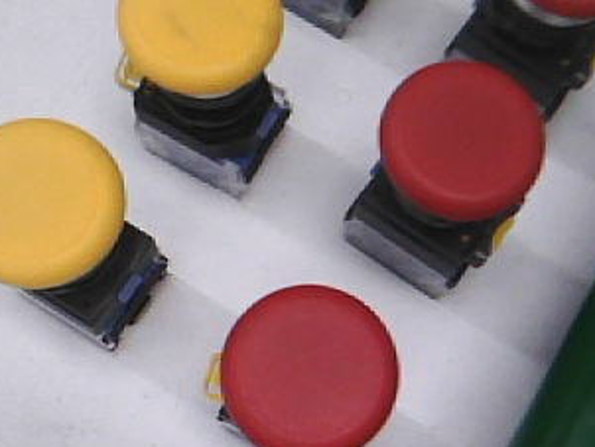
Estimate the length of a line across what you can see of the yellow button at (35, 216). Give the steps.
Actual size ≈ 3.8 cm
Endpoints: (35, 119), (35, 288)
Size in pixels = 288 - 119 = 169 px
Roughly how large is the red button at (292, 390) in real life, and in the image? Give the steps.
Actual size ≈ 3.7 cm
Endpoints: (247, 436), (371, 312)
Size in pixels = sqrt((371 - 247)^2 + (436 - 312)^2) = 175 px
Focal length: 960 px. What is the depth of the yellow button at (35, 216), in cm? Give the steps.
Depth = focal length * actual size / size in pixels = 960 * 3.8 / 169 = 21.6 cm
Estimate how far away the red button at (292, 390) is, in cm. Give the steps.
Depth = focal length * actual size / size in pixels = 960 * 3.7 / 175 = 20.3 cm
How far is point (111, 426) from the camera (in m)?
0.271
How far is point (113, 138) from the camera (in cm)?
29.1
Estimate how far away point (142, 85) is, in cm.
25.6
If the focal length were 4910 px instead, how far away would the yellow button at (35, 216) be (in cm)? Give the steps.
Depth = focal length * actual size / size in pixels = 4910 * 3.8 / 169 = 110.4 cm
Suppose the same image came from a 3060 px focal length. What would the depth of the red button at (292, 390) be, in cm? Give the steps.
Depth = focal length * actual size / size in pixels = 3060 * 3.7 / 175 = 64.7 cm
